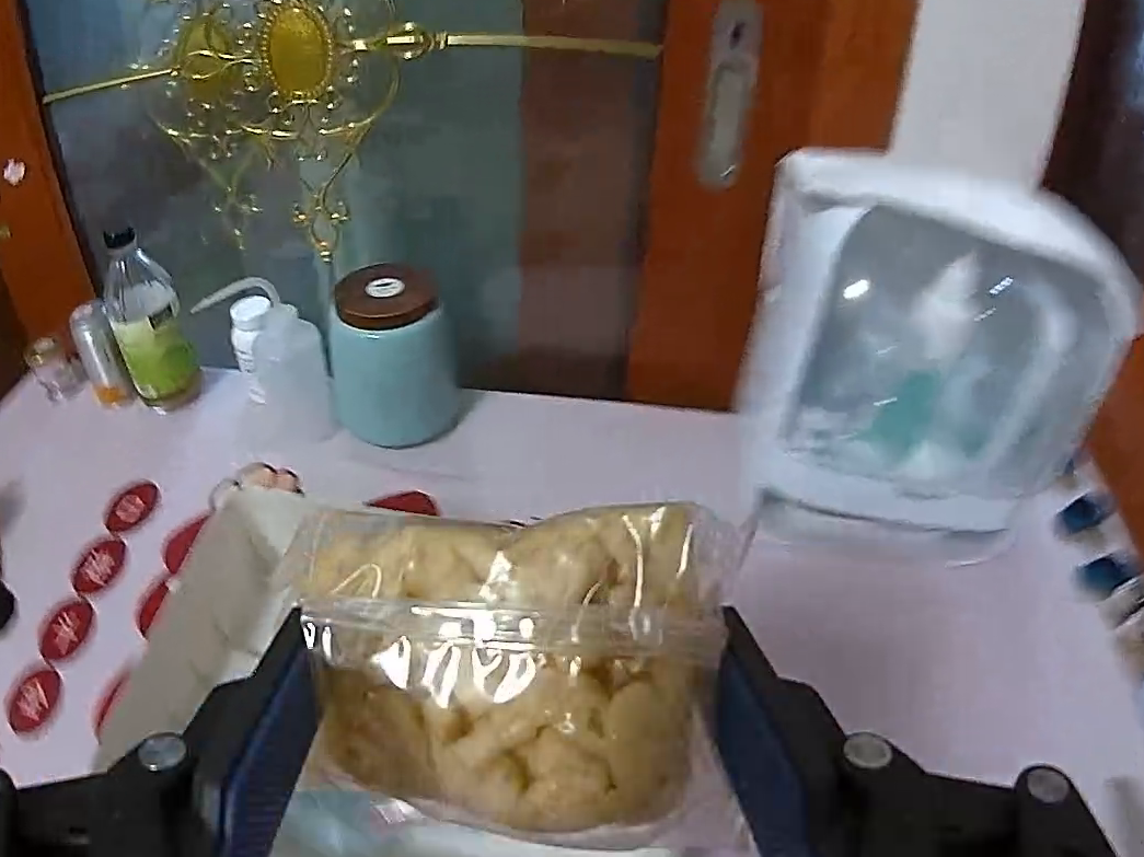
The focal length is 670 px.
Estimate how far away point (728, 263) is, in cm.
54.7
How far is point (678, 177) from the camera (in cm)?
50.5
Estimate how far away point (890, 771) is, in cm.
6.6
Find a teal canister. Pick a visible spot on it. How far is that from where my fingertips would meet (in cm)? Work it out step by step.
Where the fingertips would meet: pixel (517, 626), depth: about 12.9 cm
Teal canister: pixel (391, 352), depth: about 52.4 cm
Ahead = object depth - fingertip depth = 52.4 - 12.9 = 39.5 cm
Right of the fingertips: about -9.7 cm
Down from the fingertips: about -10.7 cm
Straight-line distance = sqrt(ahead^2 + right^2 + down^2) = sqrt(39.5^2 + (-9.7)^2 + (-10.7)^2) = 42.1 cm
